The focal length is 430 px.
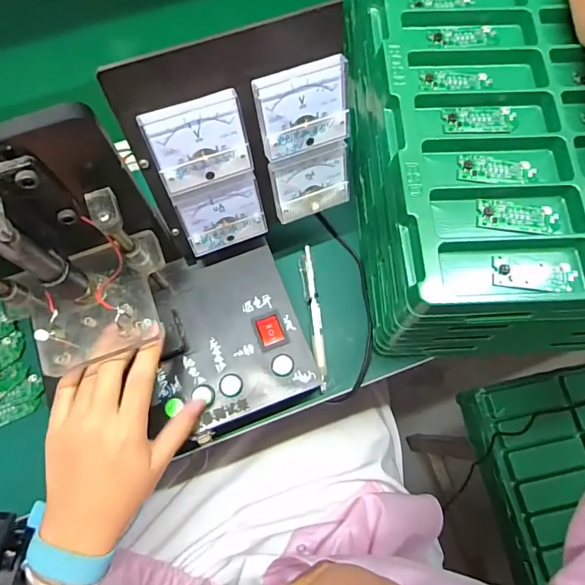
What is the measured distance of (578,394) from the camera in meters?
0.609

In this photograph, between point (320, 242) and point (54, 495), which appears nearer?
point (54, 495)

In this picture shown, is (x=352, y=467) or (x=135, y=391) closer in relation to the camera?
(x=135, y=391)

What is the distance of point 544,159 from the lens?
13.42 inches

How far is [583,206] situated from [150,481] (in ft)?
1.217

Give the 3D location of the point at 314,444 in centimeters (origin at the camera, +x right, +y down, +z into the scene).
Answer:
(3.1, 21.5, 60.8)

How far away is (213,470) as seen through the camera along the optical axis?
596mm

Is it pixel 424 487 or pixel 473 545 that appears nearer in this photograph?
pixel 473 545

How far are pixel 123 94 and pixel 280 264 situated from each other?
0.720ft

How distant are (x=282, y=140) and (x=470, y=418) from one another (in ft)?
1.724

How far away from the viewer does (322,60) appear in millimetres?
284

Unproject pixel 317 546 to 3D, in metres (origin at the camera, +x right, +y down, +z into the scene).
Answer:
(0.027, 0.271, 0.460)

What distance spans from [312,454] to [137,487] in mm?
338

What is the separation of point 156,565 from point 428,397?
748 mm

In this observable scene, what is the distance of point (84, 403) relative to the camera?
30.4 cm

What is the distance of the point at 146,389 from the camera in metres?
0.306

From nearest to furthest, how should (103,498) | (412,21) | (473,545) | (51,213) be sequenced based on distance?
(51,213)
(103,498)
(412,21)
(473,545)

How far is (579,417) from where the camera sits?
607mm

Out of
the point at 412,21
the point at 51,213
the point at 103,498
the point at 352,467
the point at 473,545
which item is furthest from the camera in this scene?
the point at 473,545

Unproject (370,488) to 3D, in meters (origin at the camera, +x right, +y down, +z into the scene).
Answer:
(0.101, 0.255, 0.559)

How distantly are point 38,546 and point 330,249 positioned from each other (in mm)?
338

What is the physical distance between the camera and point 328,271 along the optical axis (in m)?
0.437

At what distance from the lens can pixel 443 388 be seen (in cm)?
103.5
